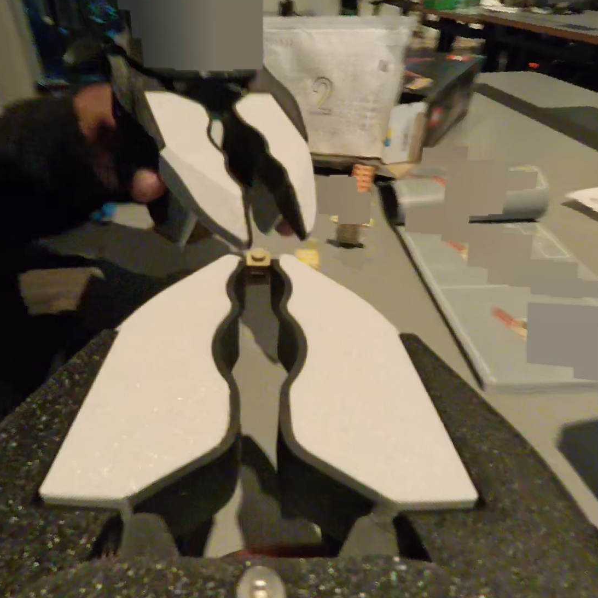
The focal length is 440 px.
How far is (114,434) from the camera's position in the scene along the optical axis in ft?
0.230

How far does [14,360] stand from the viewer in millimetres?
260

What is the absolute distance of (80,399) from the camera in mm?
75

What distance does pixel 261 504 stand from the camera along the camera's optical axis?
0.196m

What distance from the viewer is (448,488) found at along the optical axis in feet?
0.224

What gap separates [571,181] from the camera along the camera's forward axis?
494 millimetres

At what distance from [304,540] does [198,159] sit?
16.6 centimetres

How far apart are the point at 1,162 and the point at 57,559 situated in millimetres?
317

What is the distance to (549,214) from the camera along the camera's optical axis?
16.97 inches

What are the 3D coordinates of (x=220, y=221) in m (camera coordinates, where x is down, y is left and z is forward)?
(-0.032, 0.034, 0.180)

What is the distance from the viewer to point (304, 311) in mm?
103

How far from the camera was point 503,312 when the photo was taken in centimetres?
30.7

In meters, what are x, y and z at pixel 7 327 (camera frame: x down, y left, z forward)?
(0.018, 0.189, 0.267)

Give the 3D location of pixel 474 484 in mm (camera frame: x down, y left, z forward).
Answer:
(28, -26, 69)
